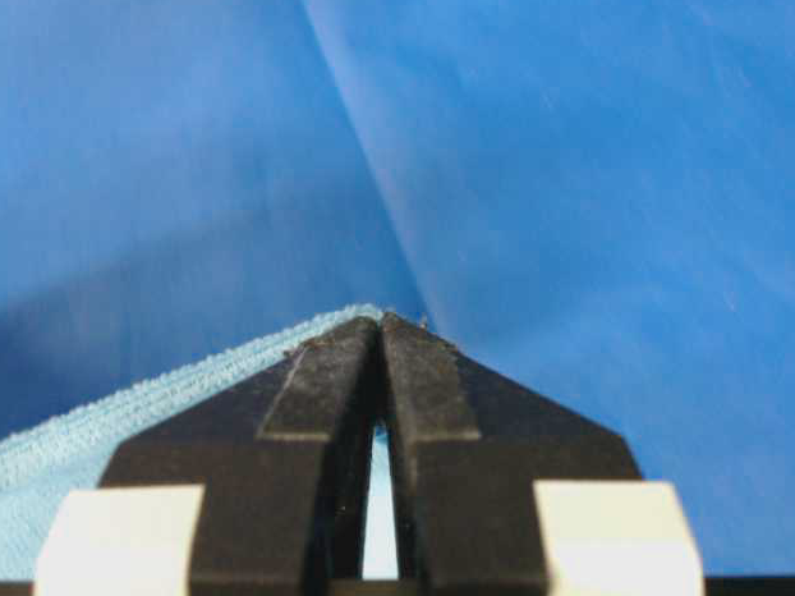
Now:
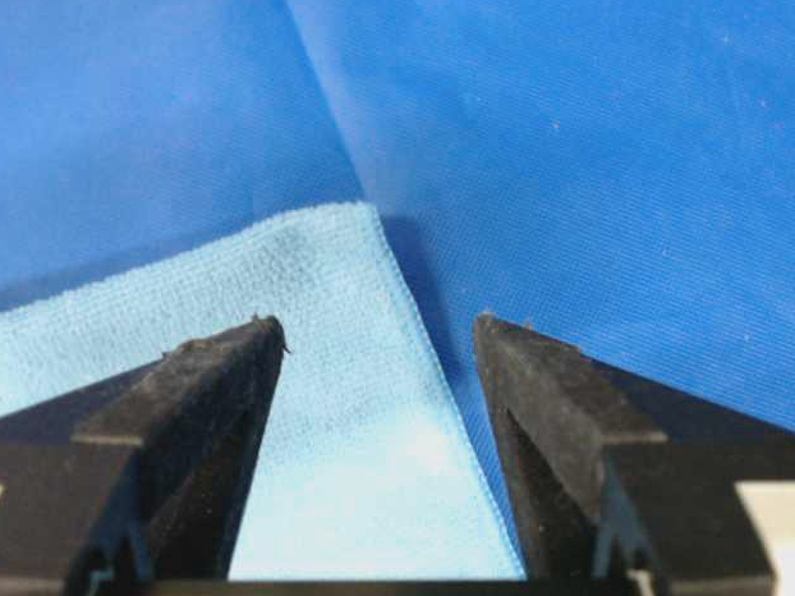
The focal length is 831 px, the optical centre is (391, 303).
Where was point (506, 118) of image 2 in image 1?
[504, 96]
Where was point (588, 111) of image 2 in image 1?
[581, 89]
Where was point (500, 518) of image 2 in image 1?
hidden
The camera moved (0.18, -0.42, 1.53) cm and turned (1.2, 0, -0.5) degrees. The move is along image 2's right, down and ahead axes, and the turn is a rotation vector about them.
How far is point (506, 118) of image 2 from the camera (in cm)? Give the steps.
Match in image 1: (504, 96)
Lens distortion: small
With the camera's turn undone = (504, 96) rotated by (-1.2, 0, 0.5) degrees = (505, 115)
Shift in y = 115 − 118 = -3 px, too small to triangulate
Depth ≈ 25.1 cm
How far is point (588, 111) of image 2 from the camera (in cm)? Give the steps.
Match in image 1: (581, 89)
Lens distortion: small
With the camera's turn undone = (581, 89) rotated by (-1.2, 0, 0.5) degrees = (582, 109)
Shift in x = 582 − 588 = -6 px, too small to triangulate
Depth ≈ 25.2 cm
